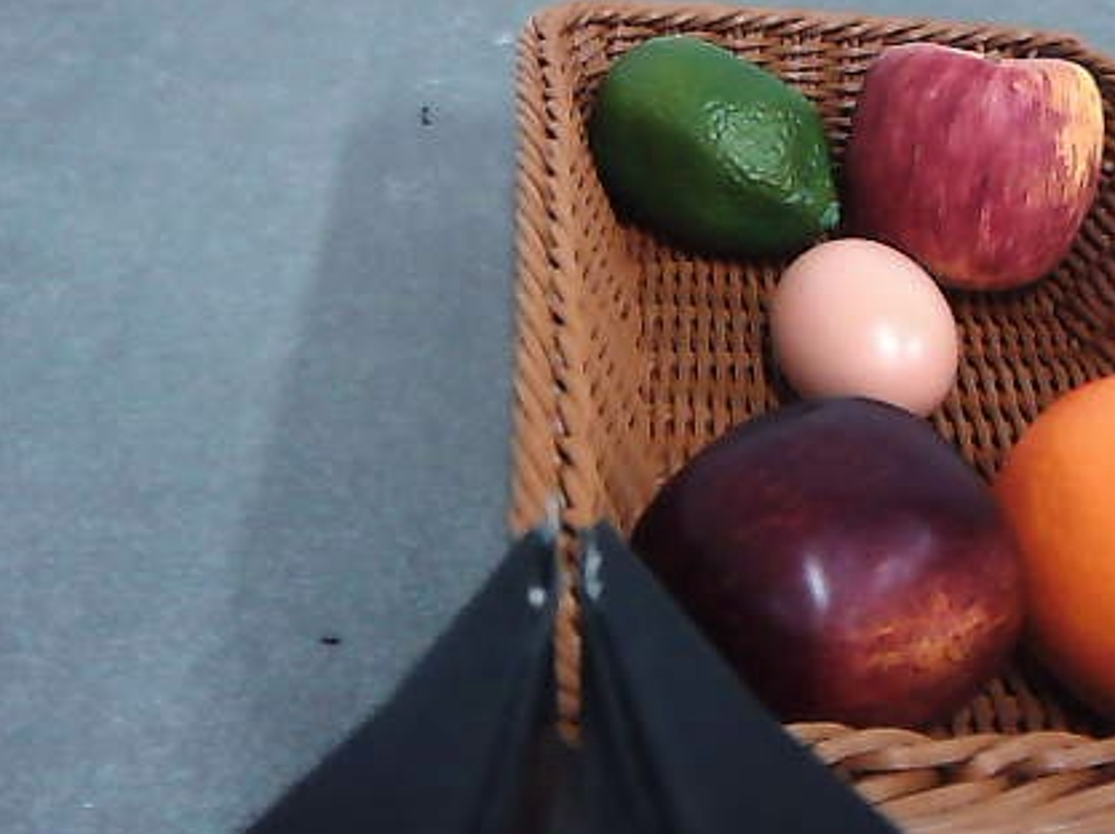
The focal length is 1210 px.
gripper opening for the red apple located at x=969, y=159:
6.7 cm
measured depth of the red apple located at x=969, y=159:
33.0 cm
